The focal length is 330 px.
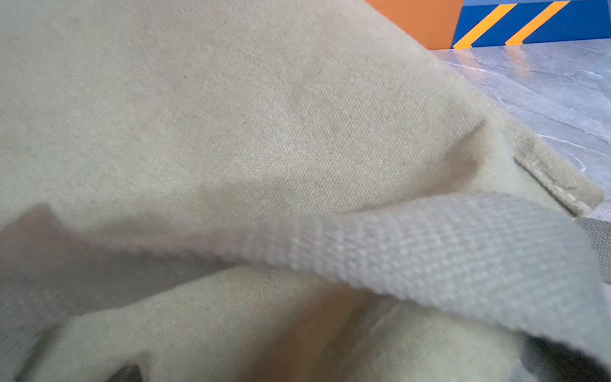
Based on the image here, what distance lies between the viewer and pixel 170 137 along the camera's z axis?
0.112m

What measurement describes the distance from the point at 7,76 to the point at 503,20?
21.52 inches

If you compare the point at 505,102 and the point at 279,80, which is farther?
the point at 505,102

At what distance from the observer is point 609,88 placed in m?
0.419

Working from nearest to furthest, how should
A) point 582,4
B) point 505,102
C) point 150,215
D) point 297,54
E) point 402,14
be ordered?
point 150,215, point 297,54, point 505,102, point 402,14, point 582,4

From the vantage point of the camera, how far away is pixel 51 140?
0.107 m

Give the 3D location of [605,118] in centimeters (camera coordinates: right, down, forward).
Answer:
(33.4, -7.5, 36.7)

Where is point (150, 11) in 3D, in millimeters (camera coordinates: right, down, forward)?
(-61, -66, 129)

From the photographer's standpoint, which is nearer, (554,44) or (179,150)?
(179,150)

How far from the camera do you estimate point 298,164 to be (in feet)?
0.362

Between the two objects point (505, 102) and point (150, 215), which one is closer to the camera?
point (150, 215)

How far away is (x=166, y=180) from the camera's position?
4.20 inches

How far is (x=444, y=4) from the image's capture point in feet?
1.407

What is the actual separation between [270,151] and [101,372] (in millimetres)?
79

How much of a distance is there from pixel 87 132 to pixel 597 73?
0.600 meters

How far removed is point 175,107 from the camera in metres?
0.116

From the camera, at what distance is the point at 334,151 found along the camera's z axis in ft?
0.368

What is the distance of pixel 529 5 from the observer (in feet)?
1.490

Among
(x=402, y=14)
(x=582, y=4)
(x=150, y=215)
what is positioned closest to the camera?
(x=150, y=215)

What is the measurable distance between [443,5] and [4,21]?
17.92 inches

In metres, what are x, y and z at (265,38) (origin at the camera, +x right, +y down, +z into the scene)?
(-0.015, -0.054, 0.126)

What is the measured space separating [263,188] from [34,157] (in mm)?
74

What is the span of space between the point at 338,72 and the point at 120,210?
86 mm
